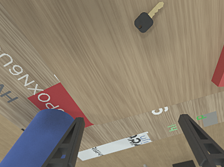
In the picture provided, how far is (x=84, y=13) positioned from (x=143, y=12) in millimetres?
68

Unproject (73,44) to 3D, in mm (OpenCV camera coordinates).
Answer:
(-51, -52, 174)

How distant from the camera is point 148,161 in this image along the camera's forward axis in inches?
65.47

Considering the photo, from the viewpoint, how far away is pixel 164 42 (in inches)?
6.48

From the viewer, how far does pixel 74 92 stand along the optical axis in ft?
0.71

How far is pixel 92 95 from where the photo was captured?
0.714 feet

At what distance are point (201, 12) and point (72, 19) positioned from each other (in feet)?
0.50

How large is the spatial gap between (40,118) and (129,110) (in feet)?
0.49

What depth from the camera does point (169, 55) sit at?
17.4 cm

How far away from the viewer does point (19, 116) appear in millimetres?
255

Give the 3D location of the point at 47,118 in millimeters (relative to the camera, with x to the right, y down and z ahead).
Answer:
(-106, 58, 220)

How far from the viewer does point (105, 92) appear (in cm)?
21.3

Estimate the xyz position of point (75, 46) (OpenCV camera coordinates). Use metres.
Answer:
(-0.048, -0.049, 0.175)

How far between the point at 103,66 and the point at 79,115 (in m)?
0.11

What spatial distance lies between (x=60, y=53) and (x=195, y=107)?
0.24m

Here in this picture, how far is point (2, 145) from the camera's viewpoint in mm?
1590

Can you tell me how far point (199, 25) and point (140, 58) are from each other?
8.1 centimetres

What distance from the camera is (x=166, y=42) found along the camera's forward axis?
0.17m
